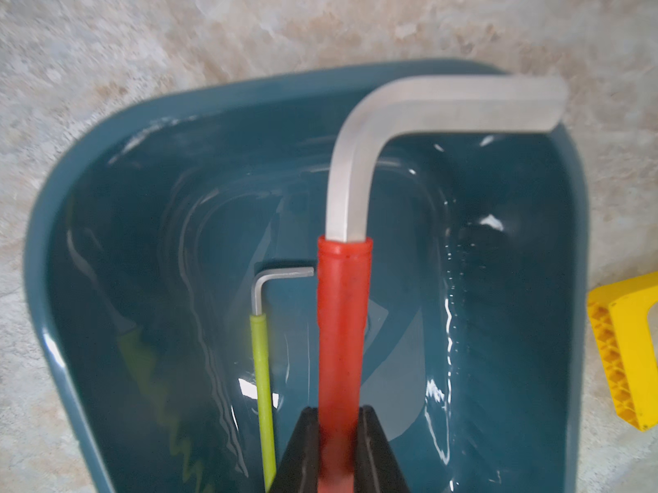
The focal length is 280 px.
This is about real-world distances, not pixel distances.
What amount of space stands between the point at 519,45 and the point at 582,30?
0.035m

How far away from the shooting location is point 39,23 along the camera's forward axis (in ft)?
0.406

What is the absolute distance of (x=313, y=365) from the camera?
0.155 m

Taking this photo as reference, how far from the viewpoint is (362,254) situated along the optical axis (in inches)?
2.57

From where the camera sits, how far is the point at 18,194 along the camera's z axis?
132 millimetres

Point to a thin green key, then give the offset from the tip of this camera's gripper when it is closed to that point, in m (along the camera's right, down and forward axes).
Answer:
(262, 363), offset (-0.039, 0.005, 0.055)

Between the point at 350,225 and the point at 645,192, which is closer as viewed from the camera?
the point at 350,225

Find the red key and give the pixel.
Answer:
[342,325]

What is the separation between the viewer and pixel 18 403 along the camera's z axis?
148 millimetres

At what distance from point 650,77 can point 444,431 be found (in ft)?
0.713

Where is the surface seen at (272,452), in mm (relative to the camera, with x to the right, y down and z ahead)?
(-33, 112, 159)

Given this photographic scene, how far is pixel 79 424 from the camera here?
8.6cm

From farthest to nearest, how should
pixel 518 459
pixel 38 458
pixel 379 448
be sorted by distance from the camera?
pixel 38 458
pixel 518 459
pixel 379 448

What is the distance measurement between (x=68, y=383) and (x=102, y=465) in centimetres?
2.9

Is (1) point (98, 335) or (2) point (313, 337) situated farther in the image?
(2) point (313, 337)

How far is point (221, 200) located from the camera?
0.135 m

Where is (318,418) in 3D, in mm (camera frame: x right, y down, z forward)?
(-3, 44, 74)

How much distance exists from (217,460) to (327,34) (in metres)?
0.213

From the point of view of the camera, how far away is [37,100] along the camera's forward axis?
0.420ft
